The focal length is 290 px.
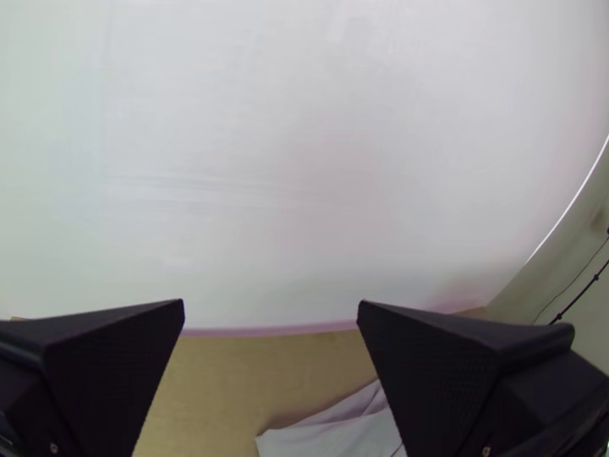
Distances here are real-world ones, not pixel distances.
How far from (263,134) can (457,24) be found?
0.825 feet

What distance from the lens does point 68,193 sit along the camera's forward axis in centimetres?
22.8

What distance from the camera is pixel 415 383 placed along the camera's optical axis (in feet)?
0.229

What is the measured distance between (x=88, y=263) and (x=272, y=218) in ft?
0.803

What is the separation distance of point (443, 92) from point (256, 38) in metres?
0.219

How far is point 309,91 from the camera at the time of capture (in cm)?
24.9

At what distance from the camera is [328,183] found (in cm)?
33.0

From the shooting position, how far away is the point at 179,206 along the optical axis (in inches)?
11.36

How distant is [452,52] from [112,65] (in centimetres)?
33.7

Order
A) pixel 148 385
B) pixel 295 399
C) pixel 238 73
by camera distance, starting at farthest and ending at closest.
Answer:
pixel 295 399 > pixel 238 73 > pixel 148 385

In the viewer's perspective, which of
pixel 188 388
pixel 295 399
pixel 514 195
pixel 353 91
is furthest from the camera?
pixel 514 195

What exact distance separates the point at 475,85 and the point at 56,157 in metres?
0.476

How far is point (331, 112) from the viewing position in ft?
0.888

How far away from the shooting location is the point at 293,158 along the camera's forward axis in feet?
0.967

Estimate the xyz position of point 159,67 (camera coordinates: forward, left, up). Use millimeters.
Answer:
(190, 114, 133)

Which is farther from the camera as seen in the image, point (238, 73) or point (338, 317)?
point (338, 317)

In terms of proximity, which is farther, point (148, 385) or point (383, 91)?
point (383, 91)

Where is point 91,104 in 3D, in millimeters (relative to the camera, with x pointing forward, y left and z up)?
(185, 179, 109)

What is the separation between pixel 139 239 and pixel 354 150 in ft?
0.866

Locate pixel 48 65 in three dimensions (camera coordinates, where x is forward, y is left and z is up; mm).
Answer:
(143, 208, 141)

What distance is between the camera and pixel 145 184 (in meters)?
0.258

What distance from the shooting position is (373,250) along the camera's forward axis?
448mm
